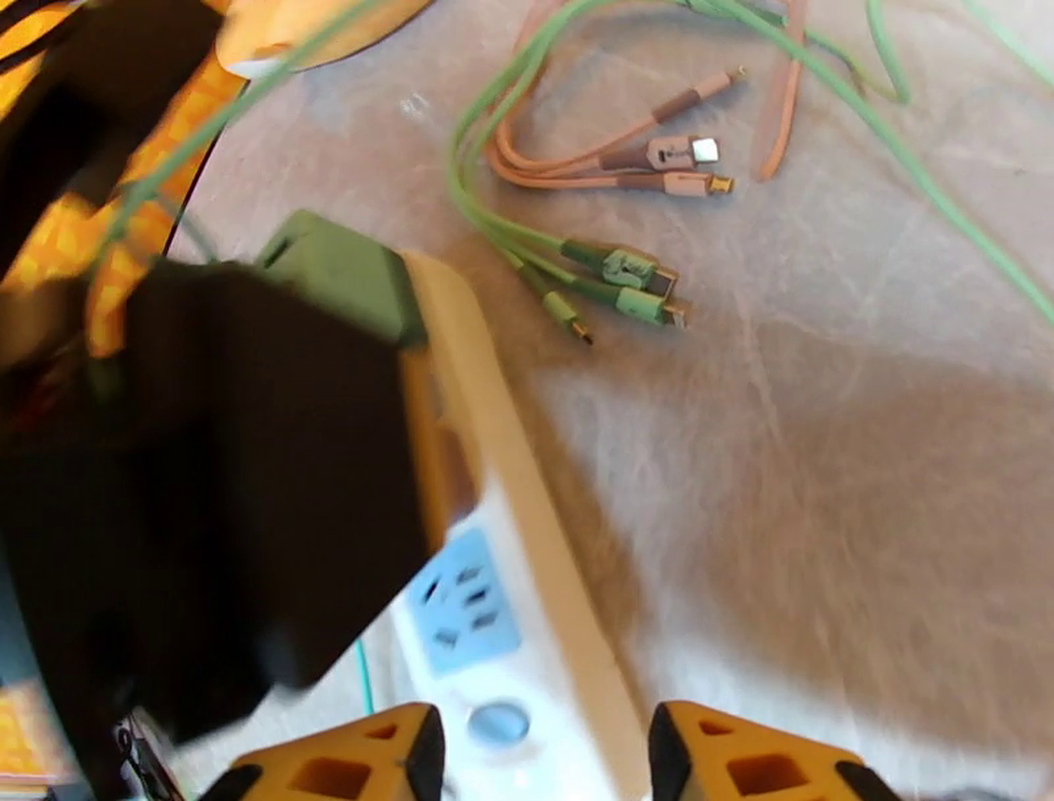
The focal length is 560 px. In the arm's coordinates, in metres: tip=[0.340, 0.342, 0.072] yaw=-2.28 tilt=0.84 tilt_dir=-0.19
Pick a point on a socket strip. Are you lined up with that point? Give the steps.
Socket strip: at (501, 555)
Spot straight below the gripper: (659, 650)
Offset right in the picture ≈ -0.032 m
Offset up in the picture ≈ 0.028 m
Picture right, in the arm's axes = (cos(yaw), sin(yaw)) = (cos(-2.28), sin(-2.28)) = (-0.651, -0.759)
Picture up, in the arm's axes = (-sin(yaw), cos(yaw)) = (0.759, -0.651)
Move = offset right × picture right + offset up × picture up = -0.032 × (-0.651, -0.759) + 0.028 × (0.759, -0.651) = (0.042, 0.006) m
New position = tip + move = (0.340, 0.342) + (0.042, 0.006) = (0.382, 0.348) m
Distance to move = √(0.042² + 0.006²) = 0.042 m
Lined up (within 0.02 m)? 0.042 ≥ 0.02, so no
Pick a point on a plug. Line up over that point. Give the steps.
Plug: at (336, 270)
Spot straight below the gripper: (659, 650)
Offset right in the picture ≈ -0.063 m
Offset up in the picture ≈ 0.101 m
Picture right, in the arm's axes = (cos(yaw), sin(yaw)) = (cos(-2.28), sin(-2.28)) = (-0.651, -0.759)
Picture up, in the arm's axes = (-sin(yaw), cos(yaw)) = (0.759, -0.651)
Move = offset right × picture right + offset up × picture up = -0.063 × (-0.651, -0.759) + 0.101 × (0.759, -0.651) = (0.118, -0.018) m
New position = tip + move = (0.340, 0.342) + (0.118, -0.018) = (0.458, 0.324) m
Distance to move = √(0.118² + (-0.018)²) = 0.119 m
Lined up to begin with (within 0.02 m)? 0.119 ≥ 0.02, so no
